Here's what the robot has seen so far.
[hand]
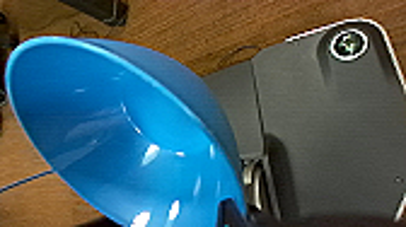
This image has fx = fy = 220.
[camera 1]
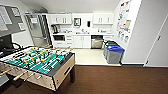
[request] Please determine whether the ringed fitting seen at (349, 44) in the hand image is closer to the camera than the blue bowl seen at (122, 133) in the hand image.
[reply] No.
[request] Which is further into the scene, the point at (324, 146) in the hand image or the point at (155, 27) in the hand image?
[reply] The point at (155, 27) in the hand image.
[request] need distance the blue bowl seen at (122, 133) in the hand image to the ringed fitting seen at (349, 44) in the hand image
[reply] Approximately 40 centimetres.
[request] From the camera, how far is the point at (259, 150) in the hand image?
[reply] Approximately 45 centimetres.
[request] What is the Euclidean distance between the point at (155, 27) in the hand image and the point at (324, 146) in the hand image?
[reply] Approximately 75 centimetres.
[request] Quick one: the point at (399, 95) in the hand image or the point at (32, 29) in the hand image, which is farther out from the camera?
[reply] The point at (32, 29) in the hand image.
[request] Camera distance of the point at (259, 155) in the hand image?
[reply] Approximately 45 centimetres.
